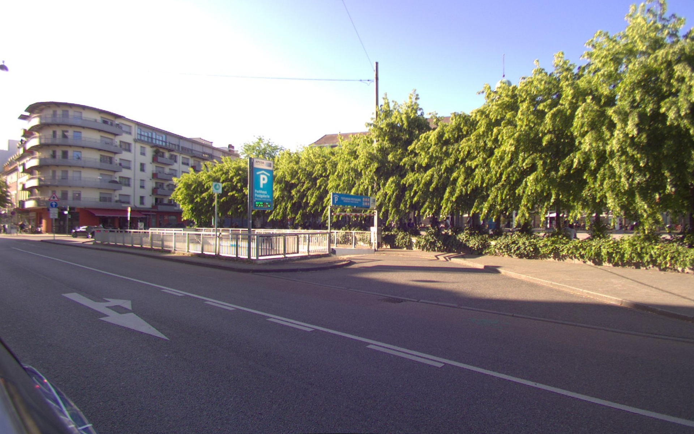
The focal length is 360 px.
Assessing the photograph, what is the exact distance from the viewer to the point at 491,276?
10.8 meters

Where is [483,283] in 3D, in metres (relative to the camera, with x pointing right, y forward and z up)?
(3.82, 9.71, -1.76)

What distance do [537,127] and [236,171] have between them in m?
26.2

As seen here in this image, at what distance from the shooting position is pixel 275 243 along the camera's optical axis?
14021 mm

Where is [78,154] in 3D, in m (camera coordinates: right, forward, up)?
(-38.55, 52.95, 8.66)

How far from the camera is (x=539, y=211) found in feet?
45.3

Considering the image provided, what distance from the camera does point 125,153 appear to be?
5893 centimetres

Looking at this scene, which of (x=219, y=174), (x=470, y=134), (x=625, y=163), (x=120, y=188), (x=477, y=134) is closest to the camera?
(x=625, y=163)

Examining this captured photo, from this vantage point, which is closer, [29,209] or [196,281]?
[196,281]

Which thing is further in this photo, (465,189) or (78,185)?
(78,185)

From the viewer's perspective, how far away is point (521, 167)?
13505 mm

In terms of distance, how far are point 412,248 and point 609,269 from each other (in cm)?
966

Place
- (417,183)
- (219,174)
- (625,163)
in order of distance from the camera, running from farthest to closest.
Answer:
(219,174) → (417,183) → (625,163)

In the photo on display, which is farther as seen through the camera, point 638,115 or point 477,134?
point 477,134

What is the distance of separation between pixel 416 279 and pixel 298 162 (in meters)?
21.1

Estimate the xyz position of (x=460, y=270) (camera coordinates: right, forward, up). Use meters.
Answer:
(3.96, 12.02, -1.77)

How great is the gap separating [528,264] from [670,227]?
3947 millimetres

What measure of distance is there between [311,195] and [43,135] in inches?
1965

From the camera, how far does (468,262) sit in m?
13.6

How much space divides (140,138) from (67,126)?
11959 millimetres

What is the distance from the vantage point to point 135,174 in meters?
60.6

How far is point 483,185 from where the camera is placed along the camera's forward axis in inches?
612

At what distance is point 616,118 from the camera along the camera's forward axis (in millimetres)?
10245
